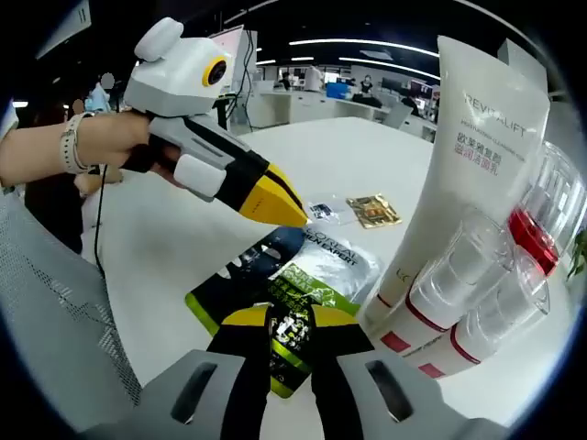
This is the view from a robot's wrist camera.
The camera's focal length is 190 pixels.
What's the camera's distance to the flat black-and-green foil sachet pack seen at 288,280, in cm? Measured from the camera, the flat black-and-green foil sachet pack seen at 288,280 is 16.3 centimeters away.
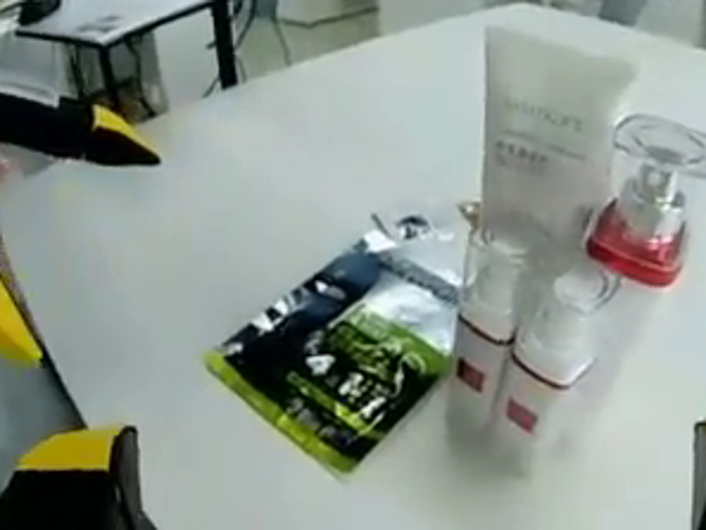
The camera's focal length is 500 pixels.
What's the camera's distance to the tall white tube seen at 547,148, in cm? Measured from the camera, the tall white tube seen at 547,148 is 17.4 centimeters away.
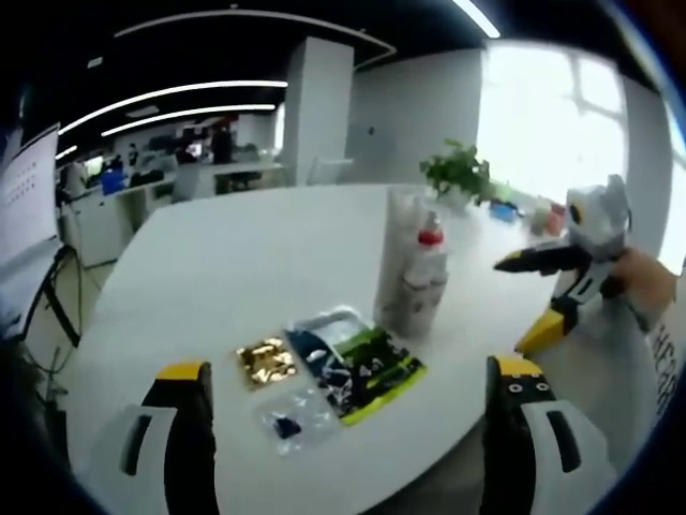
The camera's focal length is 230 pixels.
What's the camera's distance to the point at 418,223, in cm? Measured from the camera, the point at 418,223 is 25.8 centimeters away.
